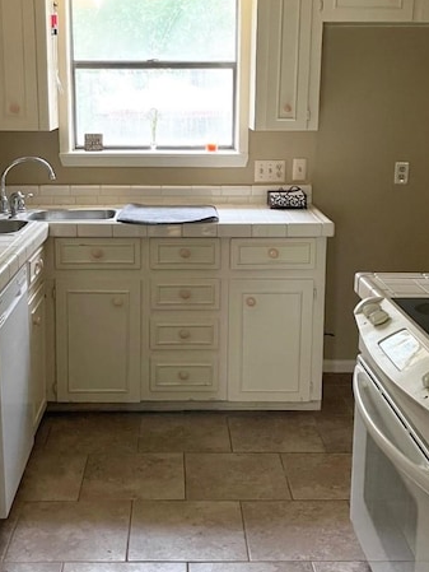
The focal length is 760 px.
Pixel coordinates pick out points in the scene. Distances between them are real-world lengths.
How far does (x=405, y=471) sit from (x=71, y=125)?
2.83 m

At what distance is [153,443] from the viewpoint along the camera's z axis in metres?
3.45

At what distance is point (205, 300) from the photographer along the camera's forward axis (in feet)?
11.8

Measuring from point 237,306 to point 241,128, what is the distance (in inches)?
40.5

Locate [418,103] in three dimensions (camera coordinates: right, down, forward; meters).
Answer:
(1.06, -0.95, 3.97)

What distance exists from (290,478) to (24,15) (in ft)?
8.17

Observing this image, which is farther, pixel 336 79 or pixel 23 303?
pixel 336 79

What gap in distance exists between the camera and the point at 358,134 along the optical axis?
3993 mm

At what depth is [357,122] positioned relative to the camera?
3.98 meters

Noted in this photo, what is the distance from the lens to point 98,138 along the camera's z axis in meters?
4.04

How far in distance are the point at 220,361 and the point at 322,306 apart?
552 mm

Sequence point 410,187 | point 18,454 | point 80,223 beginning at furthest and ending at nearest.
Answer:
point 410,187 → point 80,223 → point 18,454

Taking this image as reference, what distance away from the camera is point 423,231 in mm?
4133

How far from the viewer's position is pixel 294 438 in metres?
3.53

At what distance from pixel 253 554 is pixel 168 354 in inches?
48.0

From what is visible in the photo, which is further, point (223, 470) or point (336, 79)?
point (336, 79)

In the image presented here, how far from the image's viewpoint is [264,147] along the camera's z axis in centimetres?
401

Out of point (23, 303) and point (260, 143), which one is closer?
point (23, 303)

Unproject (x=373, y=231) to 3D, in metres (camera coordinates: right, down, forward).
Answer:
(0.86, -0.30, 4.12)

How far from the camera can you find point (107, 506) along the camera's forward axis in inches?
116

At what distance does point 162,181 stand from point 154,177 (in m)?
0.05

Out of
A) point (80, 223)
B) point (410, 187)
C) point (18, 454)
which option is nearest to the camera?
point (18, 454)

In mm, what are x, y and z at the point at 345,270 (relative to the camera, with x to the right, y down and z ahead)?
(713, -86, 4178)
